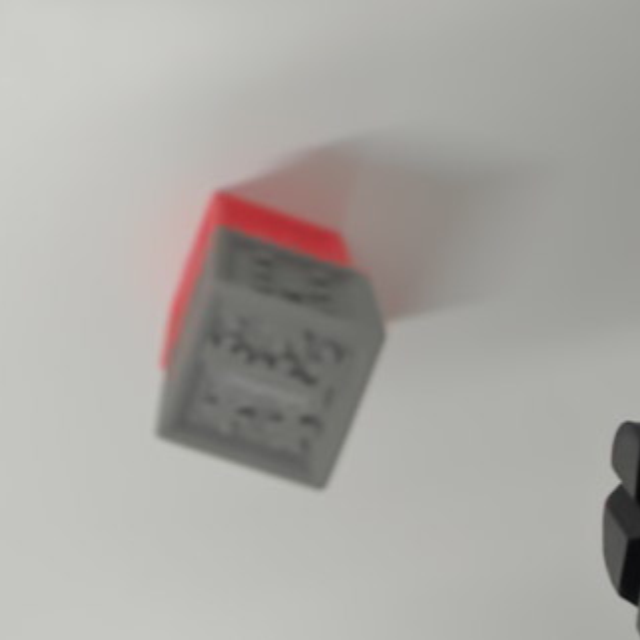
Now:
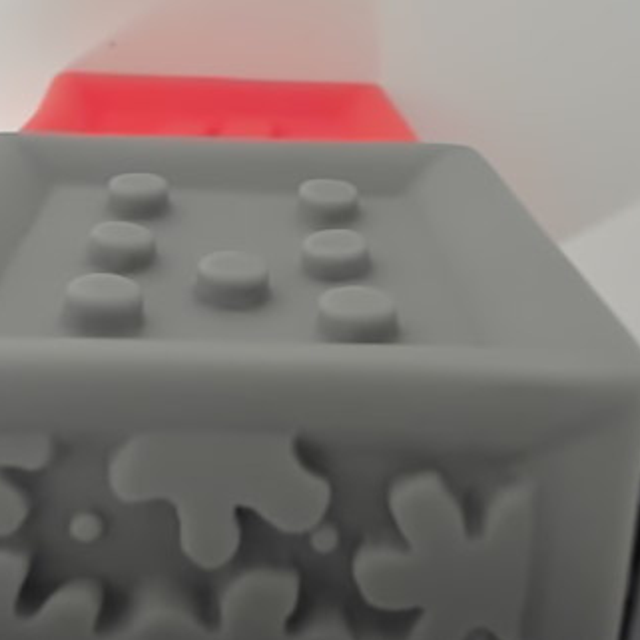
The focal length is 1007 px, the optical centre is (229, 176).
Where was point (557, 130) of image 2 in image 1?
[403, 273]
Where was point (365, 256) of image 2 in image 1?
[325, 294]
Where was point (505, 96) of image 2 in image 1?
[387, 253]
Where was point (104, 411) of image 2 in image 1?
[259, 310]
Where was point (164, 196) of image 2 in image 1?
[270, 260]
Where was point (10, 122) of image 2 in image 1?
[189, 203]
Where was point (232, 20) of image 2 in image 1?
[290, 191]
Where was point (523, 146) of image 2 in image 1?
[388, 275]
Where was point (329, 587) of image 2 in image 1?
[295, 370]
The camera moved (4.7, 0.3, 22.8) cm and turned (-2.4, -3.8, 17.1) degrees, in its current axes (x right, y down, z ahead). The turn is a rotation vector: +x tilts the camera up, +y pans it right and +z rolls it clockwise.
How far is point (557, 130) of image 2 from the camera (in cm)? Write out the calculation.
Match in image 1: (403, 273)
Lens distortion: small
Corrected for the turn = (403, 273) rotated by (2.4, 3.8, -17.1) degrees = (486, 166)
Disparity in x = 486 - 557 = -71 px
Pixels from centre = 486 - 229 = 257 px
Depth = (focal length × move right - pixels from centre × move ahead) / disparity = (1007 × 4.7 - 257 × 22.8) / (-71) = (4732.9 - 5859.6) / (-71) = -1126.7 / (-71) = 15.9 cm
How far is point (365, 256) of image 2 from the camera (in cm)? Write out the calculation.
Match in image 1: (325, 294)
Lens distortion: small
Corrected for the turn = (325, 294) rotated by (2.4, 3.8, -17.1) degrees = (416, 209)
Disparity in x = 416 - 365 = 51 px
Pixels from centre = 416 - 229 = 187 px
Depth = (focal length × move right - pixels from centre × move ahead) / disparity = (1007 × 4.7 - 187 × 22.8) / 51 = (4732.9 - 4263.6) / 51 = 469.3 / 51 = 9.2 cm
